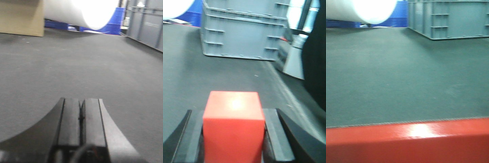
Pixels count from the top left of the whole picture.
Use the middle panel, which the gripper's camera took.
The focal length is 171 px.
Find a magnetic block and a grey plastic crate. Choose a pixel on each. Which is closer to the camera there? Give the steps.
Magnetic block: at (233, 128), depth ≈ 9.1 cm
Grey plastic crate: at (242, 30), depth ≈ 87.4 cm
Depths: 9.1 < 87.4
Answer: magnetic block
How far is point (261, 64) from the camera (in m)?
0.887
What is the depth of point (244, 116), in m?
0.091
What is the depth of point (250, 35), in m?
0.893
